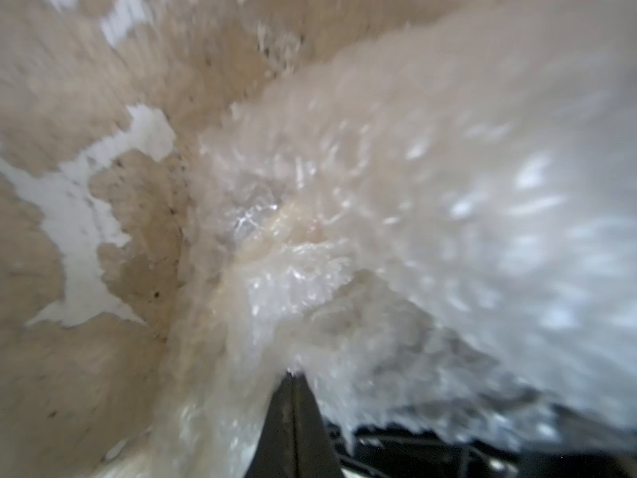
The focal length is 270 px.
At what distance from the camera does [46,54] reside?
0.176 feet

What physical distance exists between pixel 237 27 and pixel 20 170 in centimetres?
6.7

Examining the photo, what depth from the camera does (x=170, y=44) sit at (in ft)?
0.22

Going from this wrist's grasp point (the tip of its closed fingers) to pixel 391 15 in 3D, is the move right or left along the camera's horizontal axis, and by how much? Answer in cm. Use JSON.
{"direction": "right", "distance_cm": 4.0}

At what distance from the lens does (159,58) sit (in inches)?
2.65

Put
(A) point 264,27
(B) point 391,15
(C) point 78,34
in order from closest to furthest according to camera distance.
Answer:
(C) point 78,34 < (A) point 264,27 < (B) point 391,15

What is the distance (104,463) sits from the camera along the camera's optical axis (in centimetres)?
7.9

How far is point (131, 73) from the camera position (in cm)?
6.4

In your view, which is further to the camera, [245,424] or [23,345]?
[245,424]

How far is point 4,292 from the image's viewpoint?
5.7 cm

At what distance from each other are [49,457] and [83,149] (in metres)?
0.08

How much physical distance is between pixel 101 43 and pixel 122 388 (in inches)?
3.58

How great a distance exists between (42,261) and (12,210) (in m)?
0.01

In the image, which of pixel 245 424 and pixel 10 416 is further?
pixel 245 424

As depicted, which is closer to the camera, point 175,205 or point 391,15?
point 175,205

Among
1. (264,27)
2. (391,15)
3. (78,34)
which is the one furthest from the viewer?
(391,15)

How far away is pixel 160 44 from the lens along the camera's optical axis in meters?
0.07

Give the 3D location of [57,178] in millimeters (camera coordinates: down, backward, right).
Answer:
(-14, -59, -64)

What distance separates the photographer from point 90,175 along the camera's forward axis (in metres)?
0.06

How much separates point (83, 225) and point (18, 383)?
42 millimetres

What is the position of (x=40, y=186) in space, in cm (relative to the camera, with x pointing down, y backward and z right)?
(-1.2, -5.7, -6.7)

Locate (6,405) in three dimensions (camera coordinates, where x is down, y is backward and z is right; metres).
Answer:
(0.040, -0.061, -0.081)

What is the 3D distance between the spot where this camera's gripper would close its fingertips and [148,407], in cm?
4.8

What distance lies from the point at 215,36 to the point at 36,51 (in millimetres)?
42

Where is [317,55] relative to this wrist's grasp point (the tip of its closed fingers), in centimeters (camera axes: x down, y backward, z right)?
(-11.1, -0.1, 0.9)

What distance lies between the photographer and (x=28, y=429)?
0.07m
